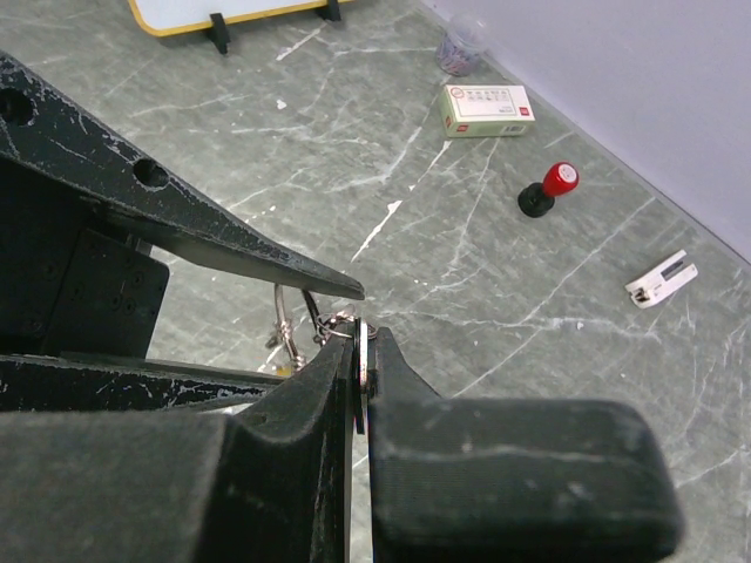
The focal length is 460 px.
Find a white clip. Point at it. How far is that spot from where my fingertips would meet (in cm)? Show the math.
Where the fingertips would meet: at (374, 330), depth ≈ 14.9 cm
White clip: at (661, 282), depth ≈ 56.7 cm
Ahead = object depth - fingertip depth = 56.7 - 14.9 = 41.8 cm
Right of the fingertips ≈ 34.6 cm
Down from the fingertips ≈ -1.2 cm
Total distance = √(ahead² + right² + down²) = √(41.8² + 34.6² + (-1.2)²) = 54.3 cm
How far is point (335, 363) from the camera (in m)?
0.107
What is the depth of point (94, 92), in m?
0.479
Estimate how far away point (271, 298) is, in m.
0.459
